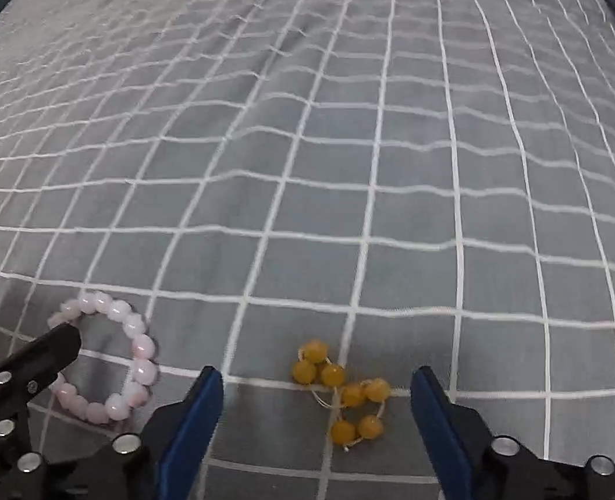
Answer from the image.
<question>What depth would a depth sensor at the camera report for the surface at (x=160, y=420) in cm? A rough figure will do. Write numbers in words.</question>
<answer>eight centimetres</answer>
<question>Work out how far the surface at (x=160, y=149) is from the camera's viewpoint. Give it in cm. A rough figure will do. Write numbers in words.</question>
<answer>twenty-two centimetres</answer>
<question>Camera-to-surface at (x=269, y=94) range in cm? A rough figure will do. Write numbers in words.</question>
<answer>twenty-four centimetres</answer>
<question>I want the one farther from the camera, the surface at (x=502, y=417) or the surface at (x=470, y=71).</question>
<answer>the surface at (x=470, y=71)</answer>
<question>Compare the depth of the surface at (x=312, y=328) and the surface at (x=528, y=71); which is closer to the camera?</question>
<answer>the surface at (x=312, y=328)</answer>
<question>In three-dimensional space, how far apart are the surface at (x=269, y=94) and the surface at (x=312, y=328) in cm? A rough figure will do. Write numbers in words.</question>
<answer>eighteen centimetres</answer>
